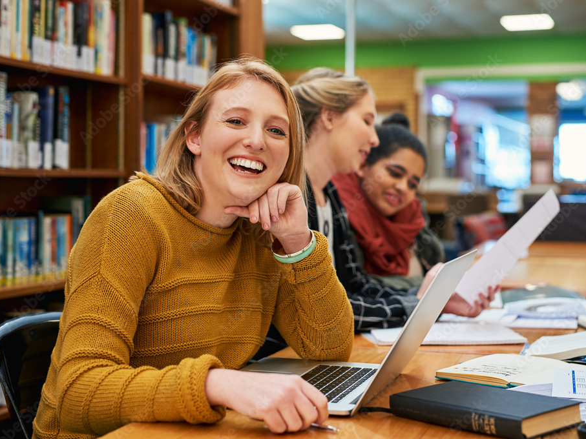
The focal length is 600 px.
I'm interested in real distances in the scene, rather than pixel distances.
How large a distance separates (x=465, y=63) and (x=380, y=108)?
1.34m

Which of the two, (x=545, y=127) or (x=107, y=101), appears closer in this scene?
(x=107, y=101)

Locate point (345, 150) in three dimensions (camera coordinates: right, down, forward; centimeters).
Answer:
(16, -22, 189)

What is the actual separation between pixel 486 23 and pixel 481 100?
6051 millimetres

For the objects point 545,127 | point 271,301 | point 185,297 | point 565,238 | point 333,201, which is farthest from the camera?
point 545,127

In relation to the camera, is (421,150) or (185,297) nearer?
(185,297)

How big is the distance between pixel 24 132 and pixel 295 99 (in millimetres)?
1434

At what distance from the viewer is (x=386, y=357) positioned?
87 centimetres

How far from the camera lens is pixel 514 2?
6.74 metres

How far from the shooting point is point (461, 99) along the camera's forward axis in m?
12.3

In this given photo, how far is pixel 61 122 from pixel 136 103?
371 mm

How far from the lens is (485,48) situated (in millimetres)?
8494

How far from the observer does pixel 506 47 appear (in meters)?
8.44

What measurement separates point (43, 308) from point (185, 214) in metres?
1.67

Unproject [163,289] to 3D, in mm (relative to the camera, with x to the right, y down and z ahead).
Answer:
(-223, 121, 1036)

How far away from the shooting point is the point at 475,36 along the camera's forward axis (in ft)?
27.7

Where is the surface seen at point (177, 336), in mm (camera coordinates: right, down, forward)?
(-204, 207, 1059)

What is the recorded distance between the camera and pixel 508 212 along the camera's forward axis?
5522mm

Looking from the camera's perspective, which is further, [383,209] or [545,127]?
[545,127]

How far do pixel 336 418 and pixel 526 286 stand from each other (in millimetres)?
1444

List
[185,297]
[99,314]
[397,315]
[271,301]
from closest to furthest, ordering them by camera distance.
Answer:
[99,314] → [185,297] → [271,301] → [397,315]

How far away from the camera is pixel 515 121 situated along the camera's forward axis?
15.7 meters

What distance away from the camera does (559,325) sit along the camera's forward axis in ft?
5.21
